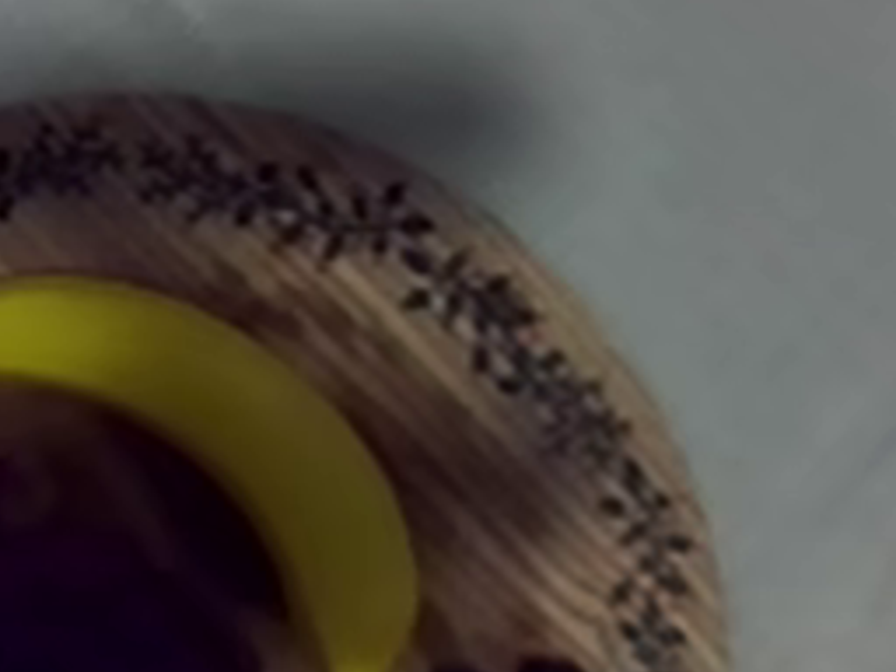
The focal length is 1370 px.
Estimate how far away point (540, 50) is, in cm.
36.4
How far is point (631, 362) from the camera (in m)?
0.362
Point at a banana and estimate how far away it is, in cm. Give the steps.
Location: (96, 341)
Edges: (25, 280), (400, 652)
Size in pixels = sqrt((400 - 25)^2 + (652 - 280)^2) = 528 px
Real size ≈ 12.9 cm
Distance = focal length * real size / size in pixels = 1370 * 12.9 / 528 = 33.5 cm
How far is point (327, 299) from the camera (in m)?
0.336
